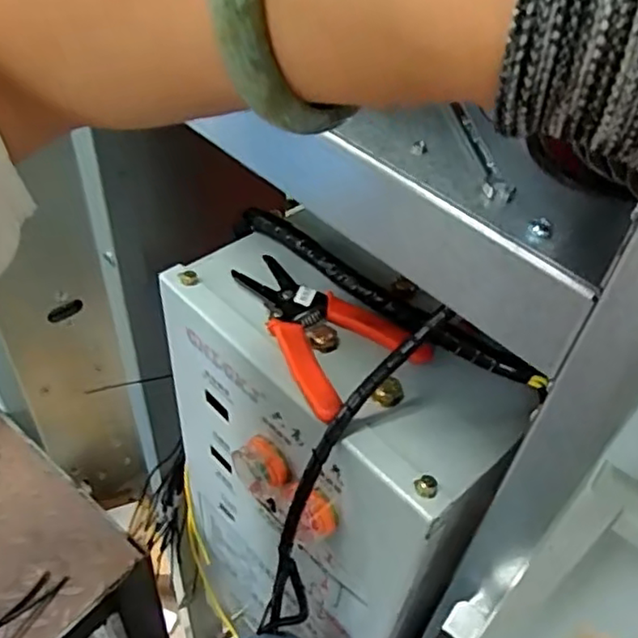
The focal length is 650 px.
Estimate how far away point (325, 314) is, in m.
0.45
